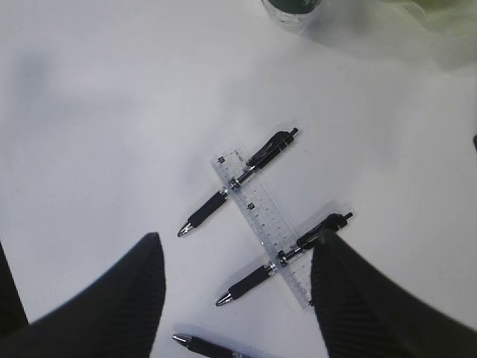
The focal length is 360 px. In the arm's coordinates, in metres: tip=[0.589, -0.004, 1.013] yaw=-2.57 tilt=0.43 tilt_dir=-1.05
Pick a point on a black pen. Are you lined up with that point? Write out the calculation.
Black pen: at (282, 139)
Where the gripper would land: (226, 192)
Error right in the picture ≈ 0.052 m
Error up in the picture ≈ 0.047 m
Picture right, in the arm's axes = (cos(yaw), sin(yaw)) = (cos(-2.57), sin(-2.57)) = (-0.841, -0.541)
Picture up, in the arm's axes = (-sin(yaw), cos(yaw)) = (0.541, -0.841)
Move = error right × picture right + error up × picture up = 0.052 × (-0.841, -0.541) + 0.047 × (0.541, -0.841) = (-0.018, -0.068) m
New position = tip + move = (0.589, -0.004) + (-0.018, -0.068) = (0.571, -0.072) m
Length of the move = √((-0.018)² + (-0.068)²) = 0.070 m
Lined up (within 0.02 m)? 0.070 ≥ 0.02, so no
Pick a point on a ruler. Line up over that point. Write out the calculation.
Ruler: at (276, 233)
Where the gripper would land: (226, 192)
Error right in the picture ≈ 0.047 m
Error up in the picture ≈ -0.038 m
Picture right, in the arm's axes = (cos(yaw), sin(yaw)) = (cos(-2.57), sin(-2.57)) = (-0.841, -0.541)
Picture up, in the arm's axes = (-sin(yaw), cos(yaw)) = (0.541, -0.841)
Move = error right × picture right + error up × picture up = 0.047 × (-0.841, -0.541) + (-0.038) × (0.541, -0.841) = (-0.060, 0.007) m
New position = tip + move = (0.589, -0.004) + (-0.060, 0.007) = (0.529, 0.003) m
Length of the move = √((-0.060)² + 0.007²) = 0.060 m
Lined up before moving (within 0.02 m)? 0.060 ≥ 0.02, so no
